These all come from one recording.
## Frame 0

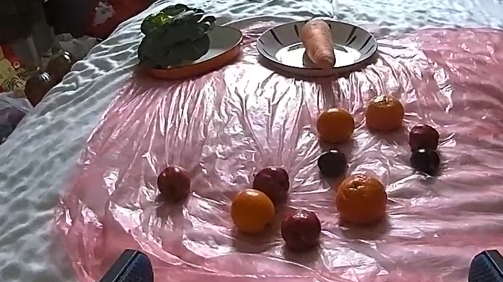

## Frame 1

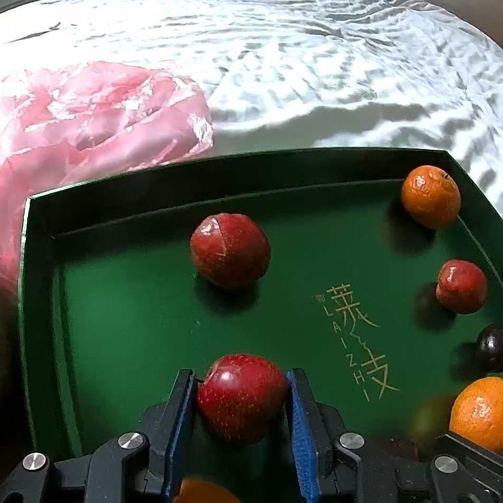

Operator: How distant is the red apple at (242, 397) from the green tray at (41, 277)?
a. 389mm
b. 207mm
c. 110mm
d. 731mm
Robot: c
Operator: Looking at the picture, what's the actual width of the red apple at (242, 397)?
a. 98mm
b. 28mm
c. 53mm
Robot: b
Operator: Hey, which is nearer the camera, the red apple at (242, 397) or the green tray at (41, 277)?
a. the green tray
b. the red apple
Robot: b
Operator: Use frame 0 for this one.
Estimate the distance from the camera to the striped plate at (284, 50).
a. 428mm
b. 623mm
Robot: b
